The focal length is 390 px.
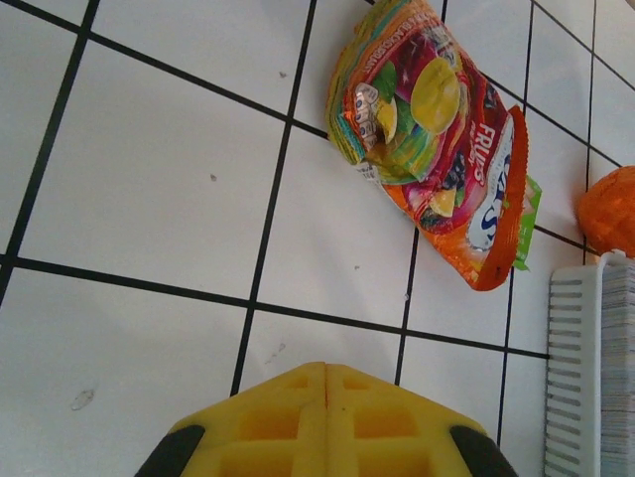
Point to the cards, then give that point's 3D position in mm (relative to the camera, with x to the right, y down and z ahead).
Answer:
(624, 378), at (206, 92, 259)

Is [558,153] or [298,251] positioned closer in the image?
[298,251]

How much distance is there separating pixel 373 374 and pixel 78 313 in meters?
0.153

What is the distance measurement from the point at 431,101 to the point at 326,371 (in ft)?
0.538

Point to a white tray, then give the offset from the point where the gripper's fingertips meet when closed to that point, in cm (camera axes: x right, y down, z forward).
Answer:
(571, 378), offset (18.6, 6.7, 19.2)

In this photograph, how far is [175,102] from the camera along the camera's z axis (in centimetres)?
18.2

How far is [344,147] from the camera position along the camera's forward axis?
0.202 m

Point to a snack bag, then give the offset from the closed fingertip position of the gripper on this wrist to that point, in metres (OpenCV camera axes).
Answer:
(437, 130), offset (0.061, -0.091, 0.107)

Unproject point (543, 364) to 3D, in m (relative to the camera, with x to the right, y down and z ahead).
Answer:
(0.178, 0.096, 0.304)

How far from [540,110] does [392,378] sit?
26.0cm

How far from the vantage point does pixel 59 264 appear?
0.155m

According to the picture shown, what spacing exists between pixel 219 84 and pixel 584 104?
1.161 feet

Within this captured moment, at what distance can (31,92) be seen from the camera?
6.09 inches

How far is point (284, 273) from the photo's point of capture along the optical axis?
202 millimetres

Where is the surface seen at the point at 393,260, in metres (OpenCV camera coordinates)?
(0.047, 0.012, 0.239)

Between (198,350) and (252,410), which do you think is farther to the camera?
(198,350)

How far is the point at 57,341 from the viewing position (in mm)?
152

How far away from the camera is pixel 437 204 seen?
207 mm

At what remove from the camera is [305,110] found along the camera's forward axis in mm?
216
